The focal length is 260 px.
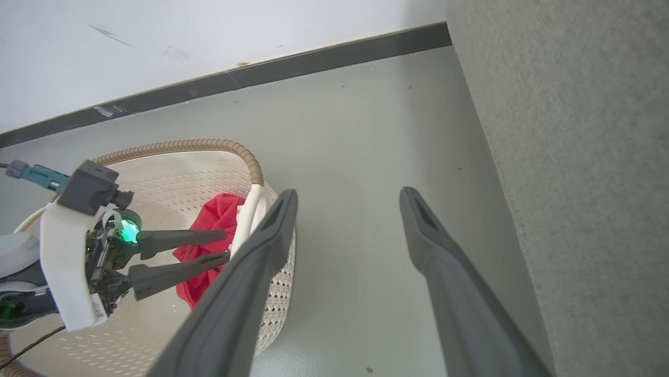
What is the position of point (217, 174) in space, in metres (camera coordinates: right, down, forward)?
(-0.141, -0.018, 0.317)

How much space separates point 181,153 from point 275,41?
10.61 inches

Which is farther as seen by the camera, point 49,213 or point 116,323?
point 116,323

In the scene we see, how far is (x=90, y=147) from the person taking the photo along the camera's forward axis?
22.86 inches

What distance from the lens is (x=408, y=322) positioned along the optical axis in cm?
29.0

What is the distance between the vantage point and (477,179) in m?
0.33

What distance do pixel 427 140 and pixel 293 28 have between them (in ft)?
0.92

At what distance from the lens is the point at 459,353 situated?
6.0 cm

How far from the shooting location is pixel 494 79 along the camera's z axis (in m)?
0.20

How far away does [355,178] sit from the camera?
0.38 metres

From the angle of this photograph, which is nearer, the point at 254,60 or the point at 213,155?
the point at 213,155

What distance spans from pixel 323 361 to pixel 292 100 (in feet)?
1.33

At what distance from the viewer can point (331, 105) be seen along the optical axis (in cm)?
45.0

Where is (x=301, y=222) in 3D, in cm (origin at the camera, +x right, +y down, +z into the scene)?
(-4.7, 4.9, 37.4)

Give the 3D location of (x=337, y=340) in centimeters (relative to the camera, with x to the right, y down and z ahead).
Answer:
(0.3, 17.4, 30.0)

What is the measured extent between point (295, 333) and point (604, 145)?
32.6 centimetres

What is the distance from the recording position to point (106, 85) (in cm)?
51.8

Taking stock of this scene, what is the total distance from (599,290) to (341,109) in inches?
15.24

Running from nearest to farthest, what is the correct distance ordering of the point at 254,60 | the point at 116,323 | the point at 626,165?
the point at 626,165, the point at 116,323, the point at 254,60

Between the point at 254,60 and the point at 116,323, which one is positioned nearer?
the point at 116,323

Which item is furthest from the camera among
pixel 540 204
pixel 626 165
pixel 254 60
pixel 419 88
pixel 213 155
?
pixel 254 60

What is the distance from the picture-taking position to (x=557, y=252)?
14.9cm

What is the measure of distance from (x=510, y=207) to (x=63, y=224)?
0.34 m
